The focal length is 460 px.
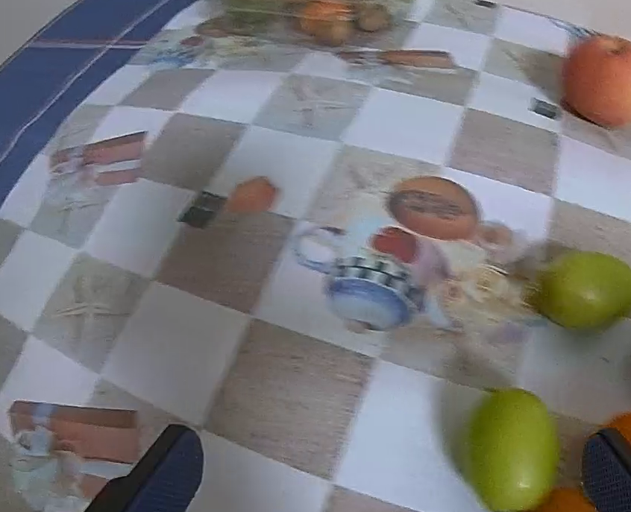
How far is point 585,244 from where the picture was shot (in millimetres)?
220

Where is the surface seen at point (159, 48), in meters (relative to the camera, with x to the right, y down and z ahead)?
(-0.153, -0.197, 0.388)

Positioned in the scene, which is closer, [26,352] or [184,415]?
[184,415]

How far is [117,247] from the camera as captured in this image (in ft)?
0.86

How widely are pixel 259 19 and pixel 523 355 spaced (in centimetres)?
34.4

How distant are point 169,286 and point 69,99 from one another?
0.26 m

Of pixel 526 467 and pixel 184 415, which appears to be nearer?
pixel 526 467

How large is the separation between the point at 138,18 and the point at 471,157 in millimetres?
411

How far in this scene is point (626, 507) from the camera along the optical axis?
0.226 feet

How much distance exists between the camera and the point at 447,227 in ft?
0.79

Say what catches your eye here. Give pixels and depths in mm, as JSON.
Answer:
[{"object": "worktop", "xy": [306, 337], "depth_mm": 217}]

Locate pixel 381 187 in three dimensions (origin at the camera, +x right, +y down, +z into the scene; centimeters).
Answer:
(3.7, -3.9, 25.8)

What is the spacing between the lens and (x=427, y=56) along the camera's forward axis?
13.11 inches

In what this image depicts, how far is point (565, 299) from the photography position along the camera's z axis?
7.10 inches

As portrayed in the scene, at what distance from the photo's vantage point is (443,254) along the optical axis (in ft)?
0.76

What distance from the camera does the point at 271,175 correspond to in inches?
10.78

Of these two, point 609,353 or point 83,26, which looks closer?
point 609,353

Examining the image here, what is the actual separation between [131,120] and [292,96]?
0.415ft
